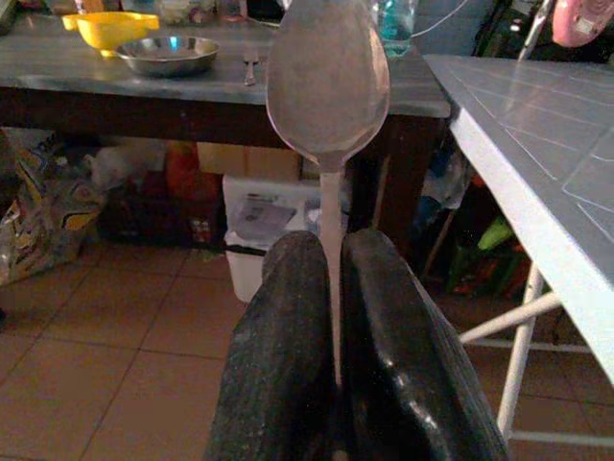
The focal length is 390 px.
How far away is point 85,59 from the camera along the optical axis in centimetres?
63.1

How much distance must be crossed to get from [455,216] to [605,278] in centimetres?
85.0

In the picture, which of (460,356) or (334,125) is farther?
(334,125)

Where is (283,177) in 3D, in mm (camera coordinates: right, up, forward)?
(-68, 136, 1142)

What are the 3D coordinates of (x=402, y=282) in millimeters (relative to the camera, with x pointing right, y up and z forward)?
(18, -11, 71)

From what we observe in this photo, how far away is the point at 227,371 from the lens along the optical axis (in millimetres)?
61

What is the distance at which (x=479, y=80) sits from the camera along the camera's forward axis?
62.5 cm

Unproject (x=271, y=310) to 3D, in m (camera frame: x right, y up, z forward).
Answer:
(-0.006, -0.015, 0.065)

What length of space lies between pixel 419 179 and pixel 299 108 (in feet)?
1.688

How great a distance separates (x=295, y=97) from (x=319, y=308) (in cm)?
7.8

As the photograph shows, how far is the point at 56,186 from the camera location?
114.1cm

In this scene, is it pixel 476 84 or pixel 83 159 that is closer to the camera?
pixel 476 84

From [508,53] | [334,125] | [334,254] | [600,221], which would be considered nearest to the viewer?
[334,254]

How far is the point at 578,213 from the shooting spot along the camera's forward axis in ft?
1.000

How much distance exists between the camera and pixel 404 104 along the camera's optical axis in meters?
0.522

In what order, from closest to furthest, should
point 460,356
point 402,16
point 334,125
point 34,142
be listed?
point 460,356 < point 334,125 < point 402,16 < point 34,142

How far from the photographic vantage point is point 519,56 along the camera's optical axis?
0.780 m

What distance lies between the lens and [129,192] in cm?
124.5

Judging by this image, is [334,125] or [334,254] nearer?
[334,254]

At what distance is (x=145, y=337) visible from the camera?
1033 millimetres

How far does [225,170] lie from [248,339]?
1117 mm

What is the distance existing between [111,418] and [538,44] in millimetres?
1199

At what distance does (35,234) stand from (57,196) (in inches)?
5.25
